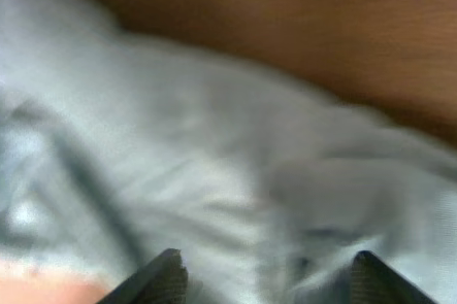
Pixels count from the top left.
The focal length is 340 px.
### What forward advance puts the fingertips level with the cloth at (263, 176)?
About 2.1 inches along the axis.

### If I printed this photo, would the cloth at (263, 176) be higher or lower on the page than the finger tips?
In the photo, the cloth at (263, 176) appears higher than the finger tips.

